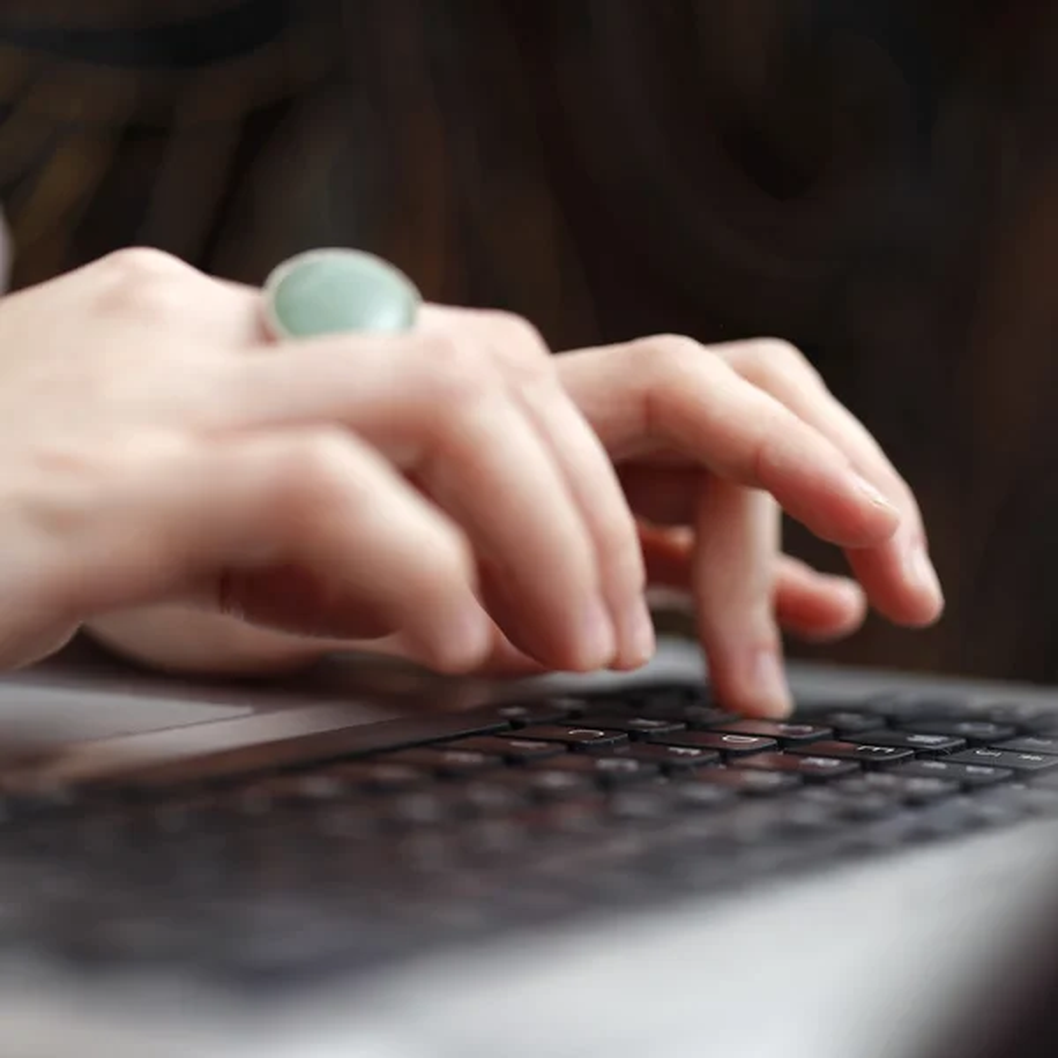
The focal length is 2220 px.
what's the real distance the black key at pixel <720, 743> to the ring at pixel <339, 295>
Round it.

9 centimeters

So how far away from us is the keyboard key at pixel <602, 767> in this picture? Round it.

28 centimeters

